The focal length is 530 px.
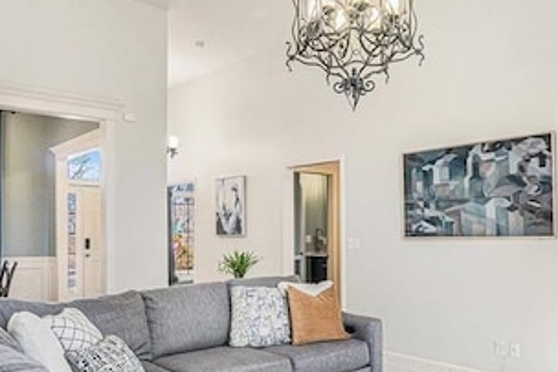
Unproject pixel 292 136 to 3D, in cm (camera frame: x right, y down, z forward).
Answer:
(19, -57, 642)

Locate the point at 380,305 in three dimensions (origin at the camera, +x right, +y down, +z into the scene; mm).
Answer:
(1051, 1229, 5269)

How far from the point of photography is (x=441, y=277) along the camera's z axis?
15.5ft

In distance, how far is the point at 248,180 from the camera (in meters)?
7.04

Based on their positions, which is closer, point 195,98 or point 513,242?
point 513,242

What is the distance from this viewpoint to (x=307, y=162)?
20.4 ft

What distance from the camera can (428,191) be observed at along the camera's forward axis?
191 inches

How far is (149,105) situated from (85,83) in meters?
0.62

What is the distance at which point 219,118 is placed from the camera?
762 centimetres

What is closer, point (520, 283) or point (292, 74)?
point (520, 283)

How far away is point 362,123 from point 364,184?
2.08 feet

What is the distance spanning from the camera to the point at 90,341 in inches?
108

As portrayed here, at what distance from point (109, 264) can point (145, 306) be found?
5.99 feet

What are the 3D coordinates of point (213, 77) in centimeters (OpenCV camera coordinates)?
(-88, -149, 774)

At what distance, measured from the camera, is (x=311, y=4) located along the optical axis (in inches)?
133

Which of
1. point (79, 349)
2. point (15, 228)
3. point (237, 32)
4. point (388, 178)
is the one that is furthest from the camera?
point (15, 228)

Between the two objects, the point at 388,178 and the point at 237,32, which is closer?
the point at 388,178

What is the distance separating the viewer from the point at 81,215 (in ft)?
26.3

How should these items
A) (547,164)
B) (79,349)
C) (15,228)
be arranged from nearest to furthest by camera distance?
(79,349)
(547,164)
(15,228)

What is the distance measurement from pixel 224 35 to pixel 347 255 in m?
2.90

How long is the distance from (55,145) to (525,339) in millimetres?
6807

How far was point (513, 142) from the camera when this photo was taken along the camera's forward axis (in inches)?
167

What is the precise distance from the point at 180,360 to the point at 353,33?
7.37 ft
